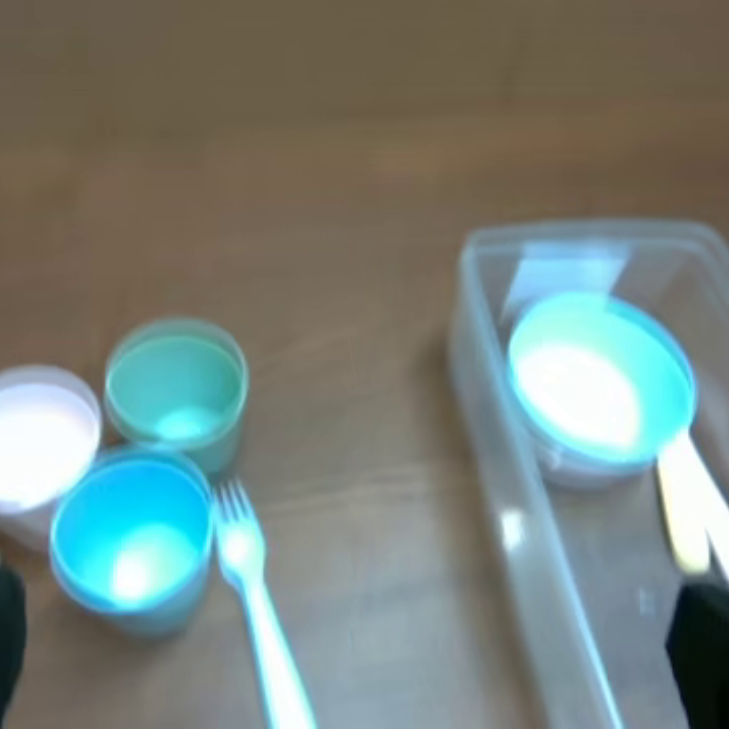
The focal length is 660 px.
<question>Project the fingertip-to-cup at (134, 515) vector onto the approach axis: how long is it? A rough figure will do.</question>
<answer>about 0.23 m</answer>
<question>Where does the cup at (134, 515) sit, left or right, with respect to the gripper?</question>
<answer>left</answer>
